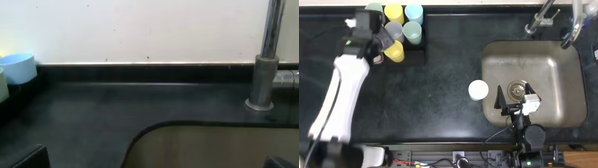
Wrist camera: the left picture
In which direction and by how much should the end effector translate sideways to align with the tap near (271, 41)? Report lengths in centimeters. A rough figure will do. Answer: right by 18 cm
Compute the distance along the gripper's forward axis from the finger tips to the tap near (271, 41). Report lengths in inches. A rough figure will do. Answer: about 11 in
